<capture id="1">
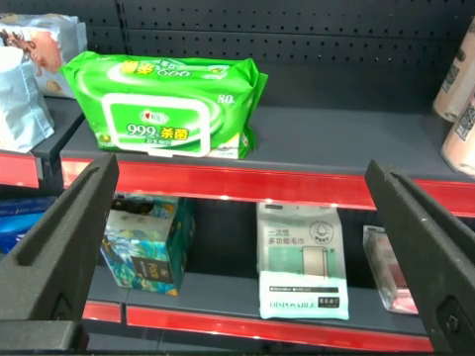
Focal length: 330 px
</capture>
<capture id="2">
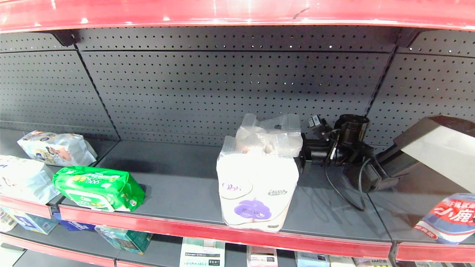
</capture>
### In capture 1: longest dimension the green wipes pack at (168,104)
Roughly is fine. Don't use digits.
Nineteen centimetres.

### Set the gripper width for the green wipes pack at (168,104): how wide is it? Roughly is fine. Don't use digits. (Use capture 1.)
Ten centimetres.

